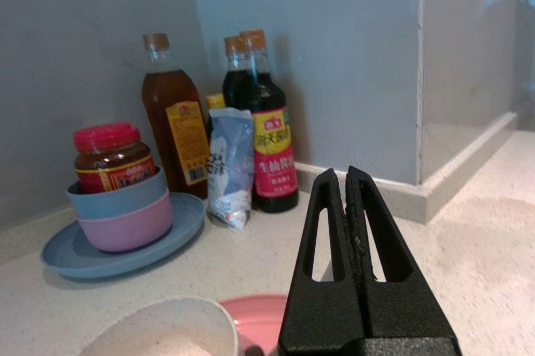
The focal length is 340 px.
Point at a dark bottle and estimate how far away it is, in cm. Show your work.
Position in the image: (259, 95)
Opposite edges: (248, 30), (281, 211)
Apparent size = sqrt((281 - 248)^2 + (211 - 30)^2) = 184 px
Physical size: about 25.1 cm
Distance from the camera = focal length * physical size / apparent size = 340 * 25.1 / 184 = 46.4 cm
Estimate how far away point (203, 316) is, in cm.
26.0
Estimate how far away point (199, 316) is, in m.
0.262
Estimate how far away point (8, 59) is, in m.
0.448
